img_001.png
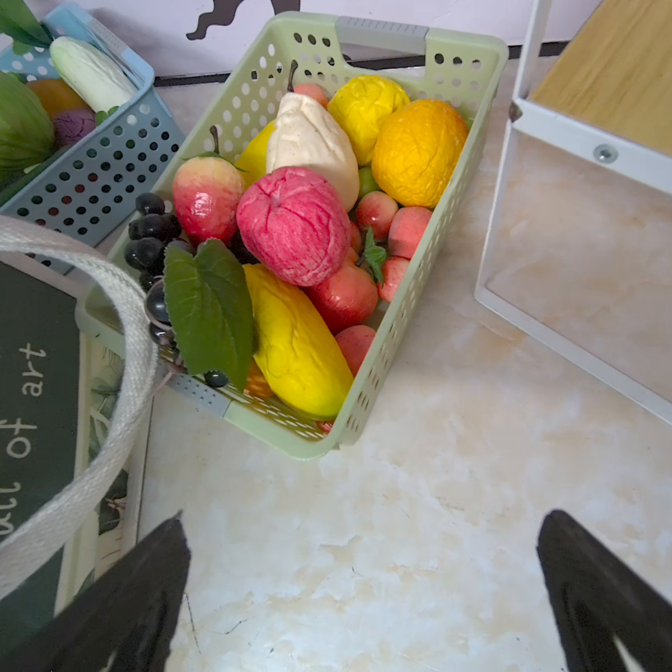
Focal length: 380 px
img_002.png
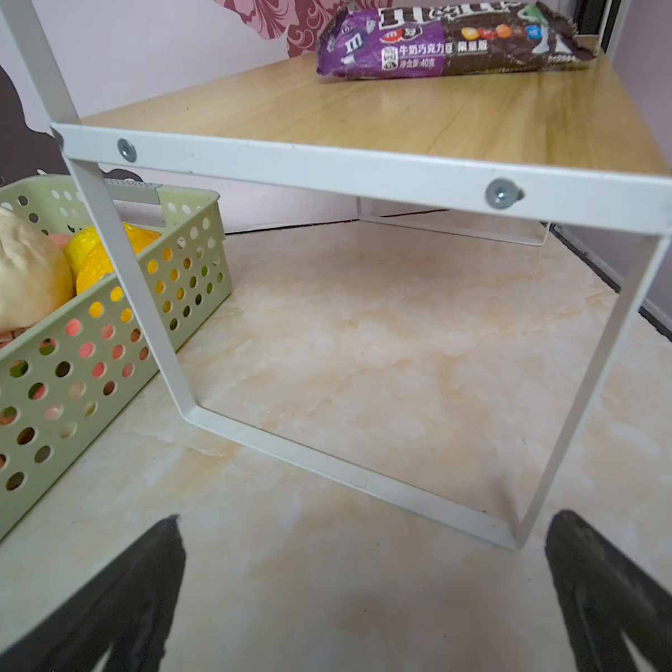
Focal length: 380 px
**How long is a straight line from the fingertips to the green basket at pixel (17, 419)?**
19.0 cm, roughly.

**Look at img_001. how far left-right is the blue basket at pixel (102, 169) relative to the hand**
24.2 cm left or so.

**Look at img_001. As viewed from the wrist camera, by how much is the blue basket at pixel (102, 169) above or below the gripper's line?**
Move 4.6 cm up.

